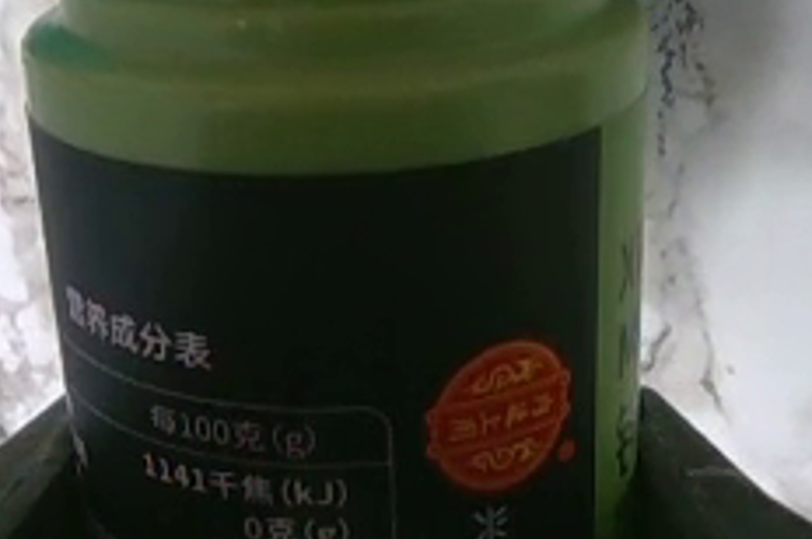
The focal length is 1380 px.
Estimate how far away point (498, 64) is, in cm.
9.3
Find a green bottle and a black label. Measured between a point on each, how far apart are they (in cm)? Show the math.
Green bottle: pixel (337, 64), depth ≈ 9.1 cm
Black label: pixel (330, 372), depth ≈ 9.7 cm
Offset in the image plane ≈ 2.1 cm
Depth offset = 9.7 - 9.1 = 0.6 cm
Distance = √(offset in the image plane² + depth offset²) = √(2.1² + 0.6²) = 2.2 cm
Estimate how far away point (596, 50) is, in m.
0.098
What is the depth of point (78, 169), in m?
0.099
